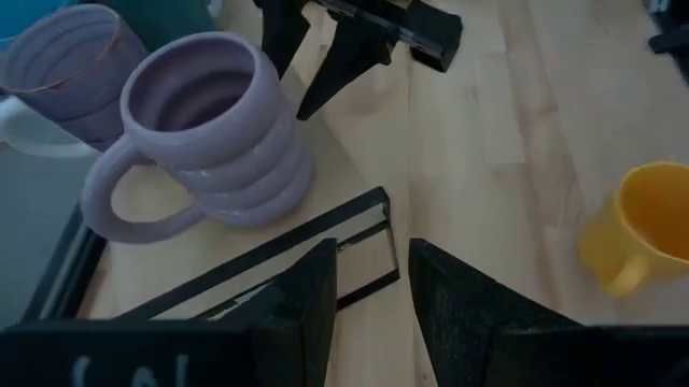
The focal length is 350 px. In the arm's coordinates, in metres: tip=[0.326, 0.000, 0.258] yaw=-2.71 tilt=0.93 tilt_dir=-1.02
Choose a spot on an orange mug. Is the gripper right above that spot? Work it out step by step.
Orange mug: at (635, 238)
Where the gripper would land: (401, 366)
Offset right in the picture ~ 0.181 m
Offset up in the picture ~ 0.071 m
Picture right, in the arm's axes = (cos(yaw), sin(yaw)) = (cos(-2.71), sin(-2.71)) = (-0.908, -0.418)
Picture up, in the arm's axes = (-sin(yaw), cos(yaw)) = (0.418, -0.908)
Move = offset right * picture right + offset up * picture up = 0.181 * (-0.908, -0.418) + 0.071 * (0.418, -0.908) = (-0.135, -0.140) m
Goal = tip + move = (0.326, 0.000) + (-0.135, -0.140) = (0.191, -0.140) m
Distance to move = sqrt((-0.135)**2 + (-0.140)**2) = 0.194 m
Lined up (within 0.02 m)? 0.194 >= 0.02, so no
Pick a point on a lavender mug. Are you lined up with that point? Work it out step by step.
Lavender mug: at (75, 55)
Where the gripper would land: (401, 366)
Offset right in the picture ~ -0.208 m
Offset up in the picture ~ 0.173 m
Picture right, in the arm's axes = (cos(yaw), sin(yaw)) = (cos(-2.71), sin(-2.71)) = (-0.908, -0.418)
Picture up, in the arm's axes = (-sin(yaw), cos(yaw)) = (0.418, -0.908)
Move = offset right * picture right + offset up * picture up = -0.208 * (-0.908, -0.418) + 0.173 * (0.418, -0.908) = (0.261, -0.070) m
Goal = tip + move = (0.326, 0.000) + (0.261, -0.070) = (0.587, -0.070) m
Distance to move = sqrt(0.261**2 + (-0.070)**2) = 0.270 m
Lined up (within 0.02 m)? 0.270 >= 0.02, so no
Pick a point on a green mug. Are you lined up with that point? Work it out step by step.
Green mug: at (164, 20)
Where the gripper would land: (401, 366)
Offset right in the picture ~ -0.186 m
Offset up in the picture ~ 0.260 m
Picture right, in the arm's axes = (cos(yaw), sin(yaw)) = (cos(-2.71), sin(-2.71)) = (-0.908, -0.418)
Picture up, in the arm's axes = (-sin(yaw), cos(yaw)) = (0.418, -0.908)
Move = offset right * picture right + offset up * picture up = -0.186 * (-0.908, -0.418) + 0.260 * (0.418, -0.908) = (0.278, -0.158) m
Goal = tip + move = (0.326, 0.000) + (0.278, -0.158) = (0.604, -0.158) m
Distance to move = sqrt(0.278**2 + (-0.158)**2) = 0.320 m
Lined up (within 0.02 m)? 0.320 >= 0.02, so no
